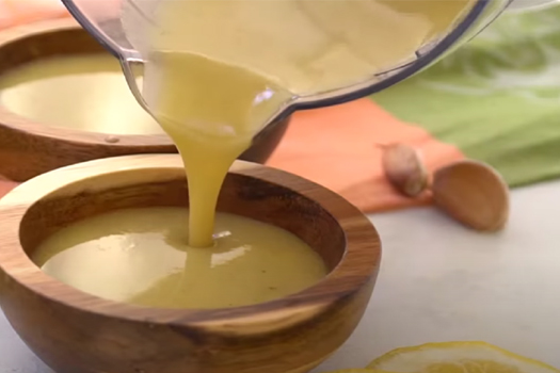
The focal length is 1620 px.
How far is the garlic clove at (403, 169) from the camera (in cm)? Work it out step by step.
Edge pixels: (394, 143), (416, 196)
Real size ~ 2.4 cm
Apparent size = sqrt((416 - 394)**2 + (196 - 143)**2) = 57 px
Depth = focal length * real size / apparent size = 1620 * 2.4 / 57 = 68.2 cm
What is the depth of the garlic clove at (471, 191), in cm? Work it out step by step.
Edge pixels: (433, 195), (509, 195)
Real size ~ 3.1 cm
Apparent size = 509 - 433 = 76 px
Depth = focal length * real size / apparent size = 1620 * 3.1 / 76 = 66.1 cm
